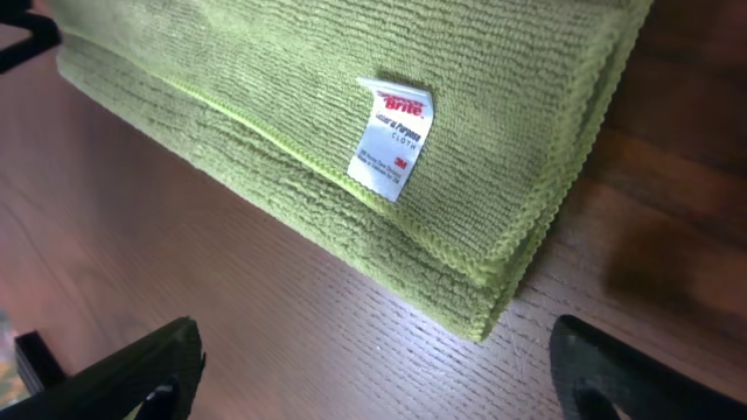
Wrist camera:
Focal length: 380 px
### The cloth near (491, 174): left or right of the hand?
right

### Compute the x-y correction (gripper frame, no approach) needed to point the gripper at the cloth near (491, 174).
right: 3 cm / up: 4 cm

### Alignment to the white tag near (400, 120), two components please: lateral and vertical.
right: 1 cm / up: 5 cm

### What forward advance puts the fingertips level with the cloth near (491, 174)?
about 3 cm

